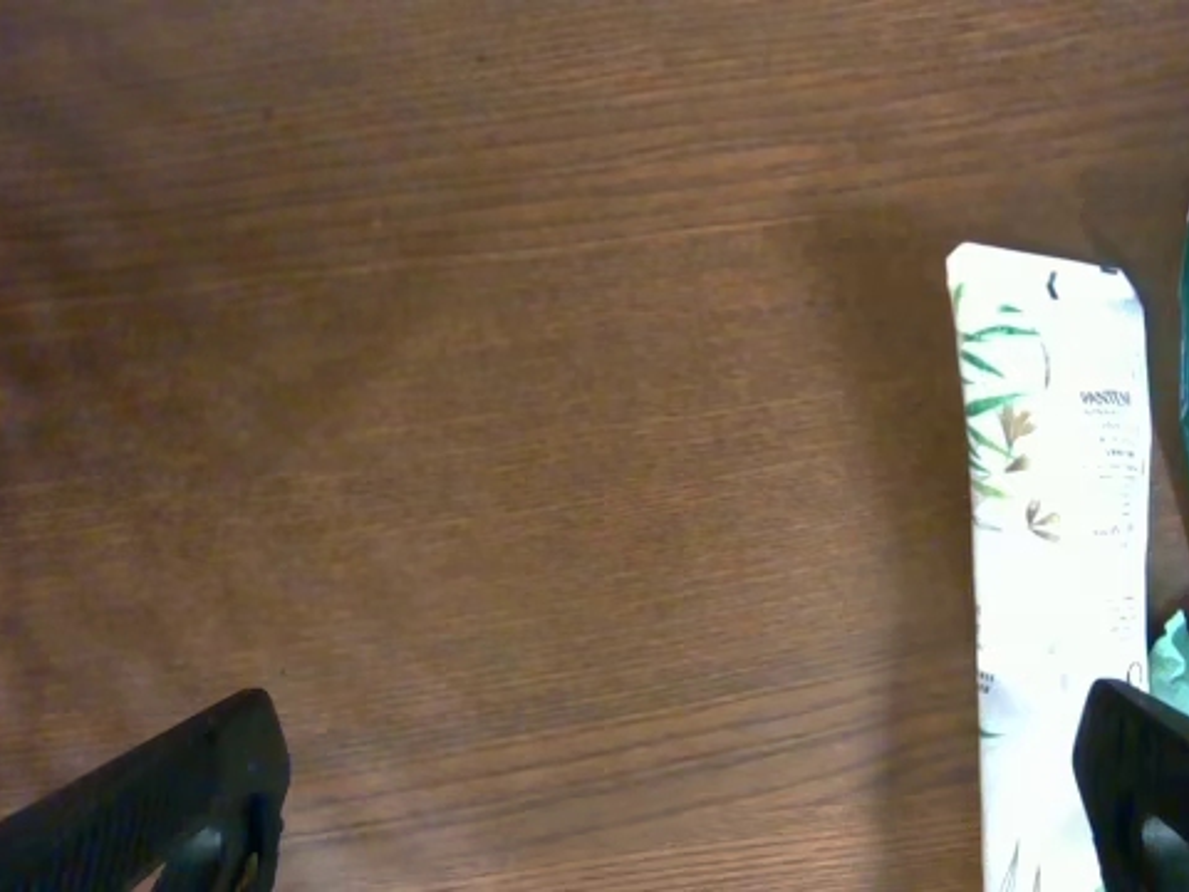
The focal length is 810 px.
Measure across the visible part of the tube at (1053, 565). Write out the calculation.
Real size ~ 4.5 cm
Edge pixels: (975, 570), (1146, 560)
Size in pixels = sqrt((1146 - 975)**2 + (570 - 560)**2) = 171 px
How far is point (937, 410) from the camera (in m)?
0.237
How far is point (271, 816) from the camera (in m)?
0.094
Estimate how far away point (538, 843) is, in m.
0.233
